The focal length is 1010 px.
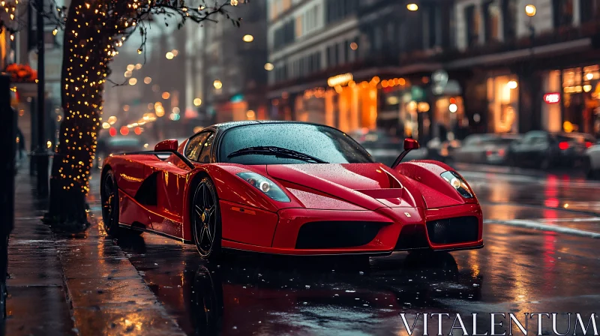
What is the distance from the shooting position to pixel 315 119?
260 ft

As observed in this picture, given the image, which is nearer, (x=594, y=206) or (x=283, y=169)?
(x=283, y=169)

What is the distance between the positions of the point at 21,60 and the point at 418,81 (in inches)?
974

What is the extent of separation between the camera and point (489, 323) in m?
5.88

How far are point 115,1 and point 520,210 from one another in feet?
22.5

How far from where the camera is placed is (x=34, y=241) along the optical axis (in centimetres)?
1010

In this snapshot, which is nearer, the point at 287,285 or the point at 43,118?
the point at 287,285

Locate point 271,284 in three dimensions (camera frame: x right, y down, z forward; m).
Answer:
(-0.21, 0.85, 7.39)

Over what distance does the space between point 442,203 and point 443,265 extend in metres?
0.60

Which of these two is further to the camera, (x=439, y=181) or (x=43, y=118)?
(x=43, y=118)

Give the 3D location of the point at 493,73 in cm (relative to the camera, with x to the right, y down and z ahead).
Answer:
(950, -461, 4956)

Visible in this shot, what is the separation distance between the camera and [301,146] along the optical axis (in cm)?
905

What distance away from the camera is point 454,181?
28.4 feet

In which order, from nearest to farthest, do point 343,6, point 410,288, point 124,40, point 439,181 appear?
point 410,288
point 439,181
point 124,40
point 343,6

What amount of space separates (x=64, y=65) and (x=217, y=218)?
473cm

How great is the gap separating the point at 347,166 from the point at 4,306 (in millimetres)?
3566

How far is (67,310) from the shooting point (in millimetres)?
6000

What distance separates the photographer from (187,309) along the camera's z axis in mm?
6332

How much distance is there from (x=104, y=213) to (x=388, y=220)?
438 cm

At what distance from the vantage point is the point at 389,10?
61281 millimetres

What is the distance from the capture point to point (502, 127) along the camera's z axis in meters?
49.2

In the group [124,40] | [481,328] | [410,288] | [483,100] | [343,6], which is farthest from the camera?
[343,6]

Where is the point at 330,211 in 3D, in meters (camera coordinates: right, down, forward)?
(0.23, 0.33, 7.67)
